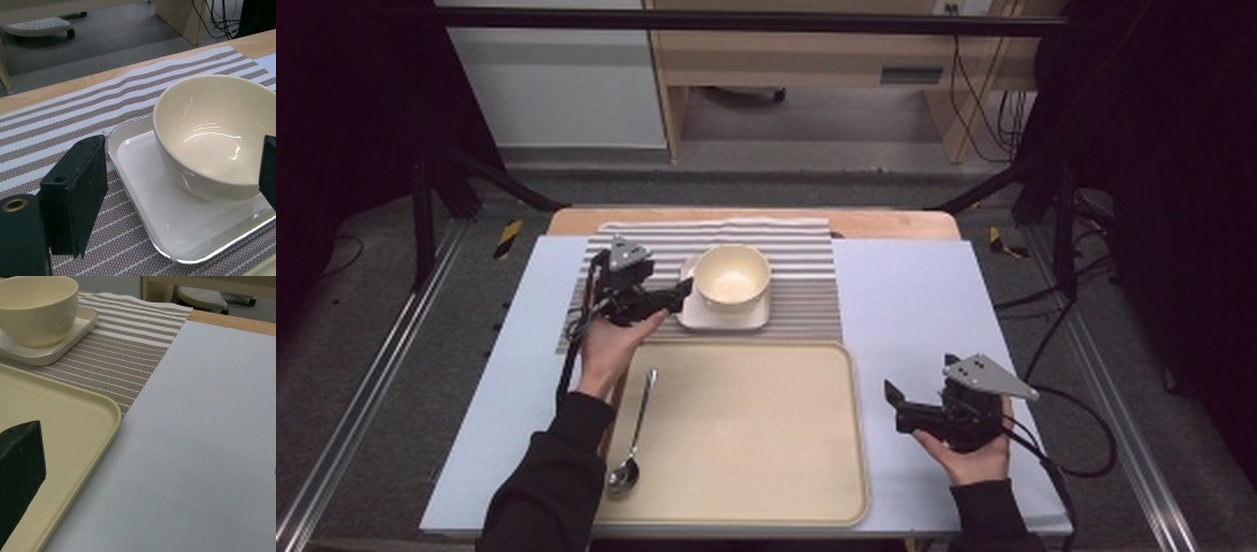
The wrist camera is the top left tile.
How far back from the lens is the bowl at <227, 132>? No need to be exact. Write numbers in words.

Twenty-five centimetres

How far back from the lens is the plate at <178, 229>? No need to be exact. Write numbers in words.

Twenty centimetres

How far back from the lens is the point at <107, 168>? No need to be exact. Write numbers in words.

Twenty-five centimetres

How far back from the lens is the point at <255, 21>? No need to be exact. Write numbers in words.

One hundred thirty-one centimetres

